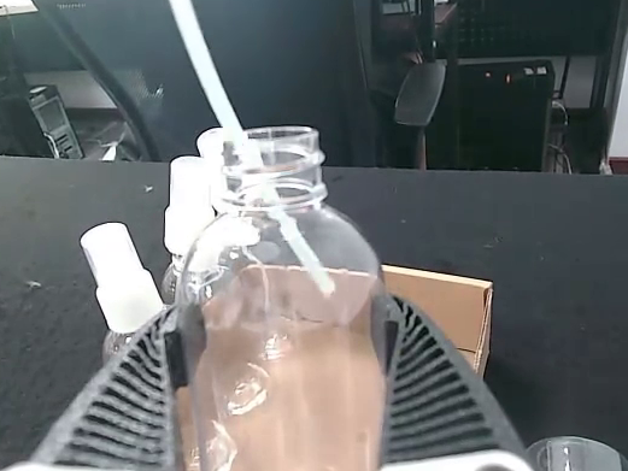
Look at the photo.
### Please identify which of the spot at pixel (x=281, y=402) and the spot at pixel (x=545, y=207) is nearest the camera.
the spot at pixel (x=281, y=402)

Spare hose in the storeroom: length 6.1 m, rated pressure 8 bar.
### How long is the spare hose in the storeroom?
6.1 m

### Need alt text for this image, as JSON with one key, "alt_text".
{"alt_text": "Two ribbed dark gripper fingers around a clear open bottle with a thin white tube in its neck, above a black table with a cardboard box and white-topped bottles."}

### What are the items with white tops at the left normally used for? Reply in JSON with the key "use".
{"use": "spraying or dispensing liquid"}

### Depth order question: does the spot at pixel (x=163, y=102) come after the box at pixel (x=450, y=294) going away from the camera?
yes

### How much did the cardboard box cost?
The photo gives no price for the box, so I can't tell.

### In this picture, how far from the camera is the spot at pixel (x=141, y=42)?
788mm

